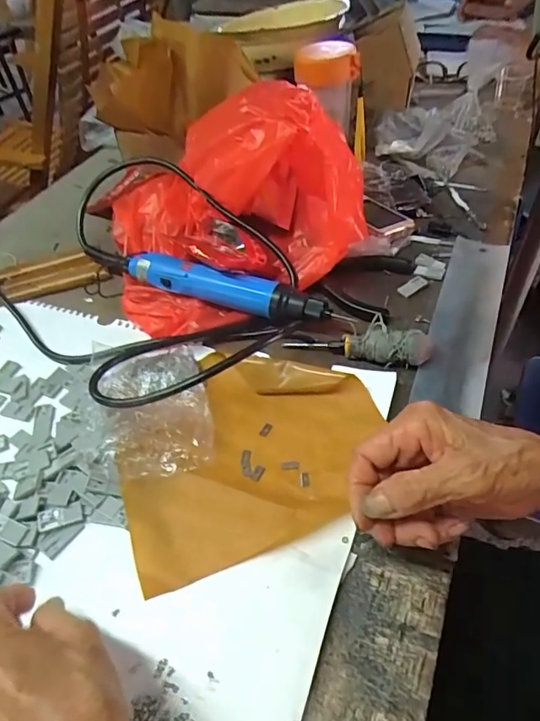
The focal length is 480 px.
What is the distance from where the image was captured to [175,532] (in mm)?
311

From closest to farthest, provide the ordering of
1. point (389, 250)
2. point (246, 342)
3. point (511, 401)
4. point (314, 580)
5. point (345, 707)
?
point (345, 707) → point (314, 580) → point (246, 342) → point (389, 250) → point (511, 401)

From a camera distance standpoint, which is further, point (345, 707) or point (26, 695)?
point (345, 707)

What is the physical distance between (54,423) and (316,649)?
10.38 inches

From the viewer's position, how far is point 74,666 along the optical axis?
200 mm

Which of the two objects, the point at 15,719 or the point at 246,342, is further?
the point at 246,342

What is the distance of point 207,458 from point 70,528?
0.102 m

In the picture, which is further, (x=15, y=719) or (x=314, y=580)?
(x=314, y=580)

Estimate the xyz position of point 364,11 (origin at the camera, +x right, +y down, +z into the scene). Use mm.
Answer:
(254, -942, 1288)

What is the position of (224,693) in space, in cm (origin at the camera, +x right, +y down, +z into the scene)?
(-2.4, 17.6, 25.2)

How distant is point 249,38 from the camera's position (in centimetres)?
70.2

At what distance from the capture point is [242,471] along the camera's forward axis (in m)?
0.344

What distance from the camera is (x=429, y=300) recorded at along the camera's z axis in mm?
461

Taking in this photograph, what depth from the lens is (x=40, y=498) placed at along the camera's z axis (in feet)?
1.089

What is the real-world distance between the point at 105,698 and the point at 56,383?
281 millimetres

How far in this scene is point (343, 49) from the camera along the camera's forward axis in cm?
57.3

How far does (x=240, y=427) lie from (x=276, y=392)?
4.1 centimetres

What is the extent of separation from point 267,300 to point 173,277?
0.100 m

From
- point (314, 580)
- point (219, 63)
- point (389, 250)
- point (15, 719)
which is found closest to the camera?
point (15, 719)

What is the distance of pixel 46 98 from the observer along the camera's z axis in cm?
118.5

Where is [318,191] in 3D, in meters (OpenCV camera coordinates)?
(0.049, -0.172, 0.485)

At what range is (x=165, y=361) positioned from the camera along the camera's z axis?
397 mm
